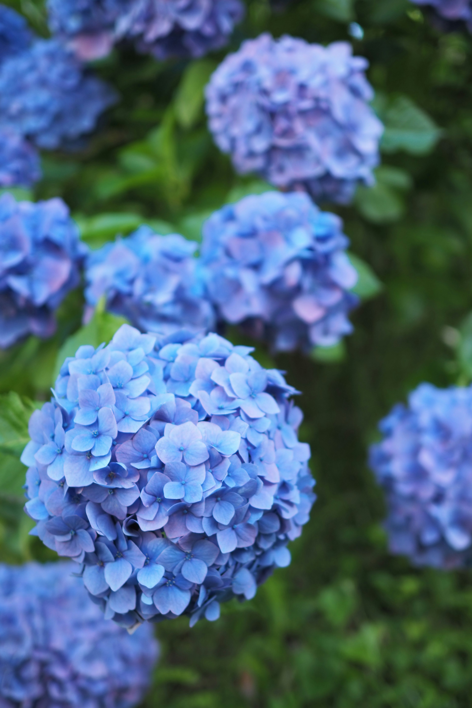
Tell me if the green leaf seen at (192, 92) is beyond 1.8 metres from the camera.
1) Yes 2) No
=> 2)
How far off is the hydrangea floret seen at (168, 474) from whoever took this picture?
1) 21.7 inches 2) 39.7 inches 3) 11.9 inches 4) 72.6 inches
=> 1)
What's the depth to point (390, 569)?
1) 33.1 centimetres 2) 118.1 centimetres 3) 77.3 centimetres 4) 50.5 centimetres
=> 2)
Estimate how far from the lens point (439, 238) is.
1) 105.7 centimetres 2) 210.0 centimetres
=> 1)
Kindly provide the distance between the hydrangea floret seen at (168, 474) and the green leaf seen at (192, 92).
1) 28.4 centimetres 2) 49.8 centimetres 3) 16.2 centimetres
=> 2)
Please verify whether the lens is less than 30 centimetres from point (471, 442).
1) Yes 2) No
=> 2)
